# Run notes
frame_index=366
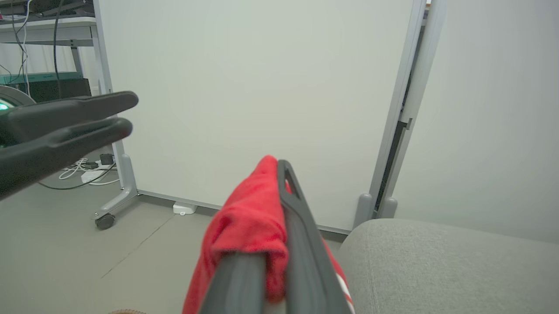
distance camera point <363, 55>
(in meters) 0.566
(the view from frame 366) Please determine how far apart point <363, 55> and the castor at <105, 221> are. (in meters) 1.061
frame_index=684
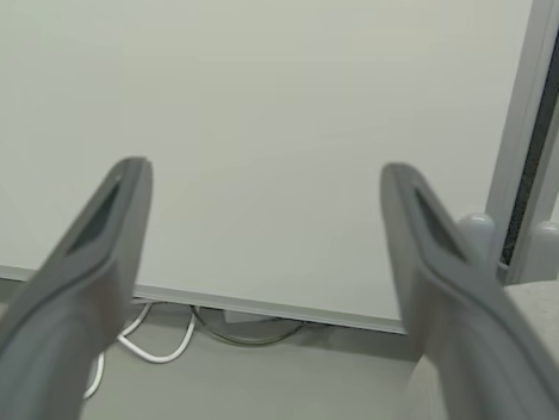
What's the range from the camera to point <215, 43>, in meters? 0.607
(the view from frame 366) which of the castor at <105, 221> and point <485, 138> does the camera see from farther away castor at <105, 221>
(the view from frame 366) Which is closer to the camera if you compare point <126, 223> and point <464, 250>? point <464, 250>
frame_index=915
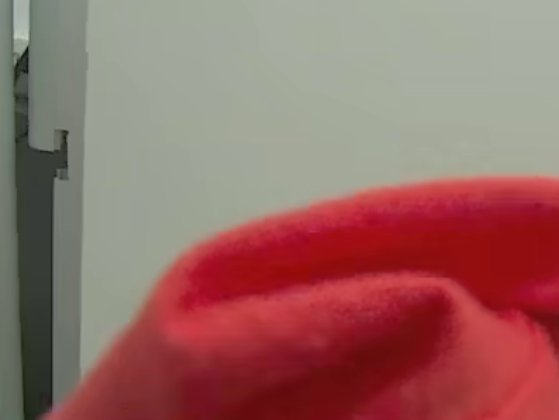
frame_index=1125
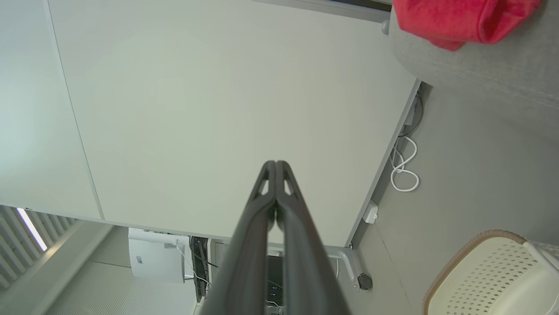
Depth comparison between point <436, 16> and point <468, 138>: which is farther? point <468, 138>
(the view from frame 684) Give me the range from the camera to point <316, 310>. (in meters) 0.761
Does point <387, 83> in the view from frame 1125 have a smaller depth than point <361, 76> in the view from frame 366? no
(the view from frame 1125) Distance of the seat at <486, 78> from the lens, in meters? 0.187
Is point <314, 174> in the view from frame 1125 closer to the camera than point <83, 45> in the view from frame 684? no
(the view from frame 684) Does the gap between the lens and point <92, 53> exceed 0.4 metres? yes
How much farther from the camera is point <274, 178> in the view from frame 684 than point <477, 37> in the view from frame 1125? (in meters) 0.531
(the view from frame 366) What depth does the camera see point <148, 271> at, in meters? 0.662
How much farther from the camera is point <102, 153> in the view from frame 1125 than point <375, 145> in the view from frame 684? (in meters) 0.180
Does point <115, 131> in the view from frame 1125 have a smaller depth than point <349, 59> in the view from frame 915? no
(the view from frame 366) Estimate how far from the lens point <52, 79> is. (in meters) 1.424
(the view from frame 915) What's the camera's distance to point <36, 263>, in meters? 0.548
